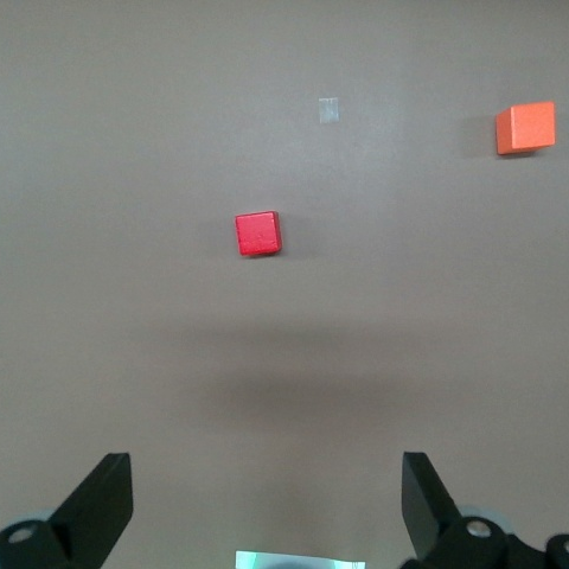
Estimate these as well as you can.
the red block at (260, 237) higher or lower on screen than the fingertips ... higher
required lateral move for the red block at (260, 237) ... left
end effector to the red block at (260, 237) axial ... 415 millimeters
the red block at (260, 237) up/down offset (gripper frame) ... up: 91 millimeters
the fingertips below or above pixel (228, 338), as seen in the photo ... below
